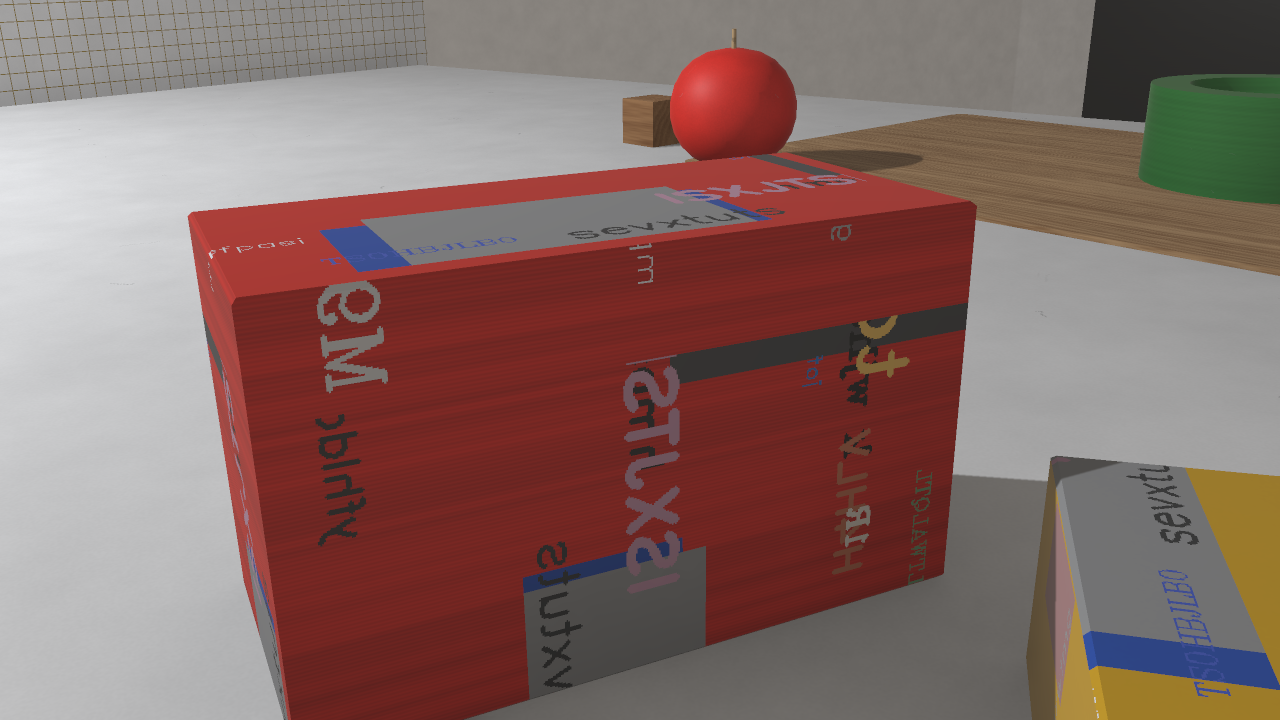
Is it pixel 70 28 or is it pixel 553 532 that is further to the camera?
pixel 70 28

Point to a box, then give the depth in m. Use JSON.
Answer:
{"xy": [577, 419], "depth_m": 0.171}

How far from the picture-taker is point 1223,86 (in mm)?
589

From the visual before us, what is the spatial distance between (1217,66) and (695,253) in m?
2.189

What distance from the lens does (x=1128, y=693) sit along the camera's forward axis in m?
0.121

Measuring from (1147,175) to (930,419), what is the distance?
432mm

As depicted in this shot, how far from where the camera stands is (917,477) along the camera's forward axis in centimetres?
20.7

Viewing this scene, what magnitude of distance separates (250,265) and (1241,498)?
0.148m

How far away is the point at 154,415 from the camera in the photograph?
30.2cm

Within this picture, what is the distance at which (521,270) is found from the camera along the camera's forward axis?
16.0cm

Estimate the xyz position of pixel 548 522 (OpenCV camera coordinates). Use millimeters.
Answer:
(-14, 25, 175)

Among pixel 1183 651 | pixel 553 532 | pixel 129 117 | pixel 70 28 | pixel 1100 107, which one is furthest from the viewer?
pixel 1100 107

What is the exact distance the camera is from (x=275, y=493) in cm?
15.4

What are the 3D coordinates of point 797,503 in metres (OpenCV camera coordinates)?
(0.028, 0.025, 0.196)

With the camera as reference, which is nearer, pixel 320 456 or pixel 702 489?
pixel 320 456

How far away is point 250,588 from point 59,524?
0.229 ft

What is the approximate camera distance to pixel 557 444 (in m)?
0.171

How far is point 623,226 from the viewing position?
17.9 cm
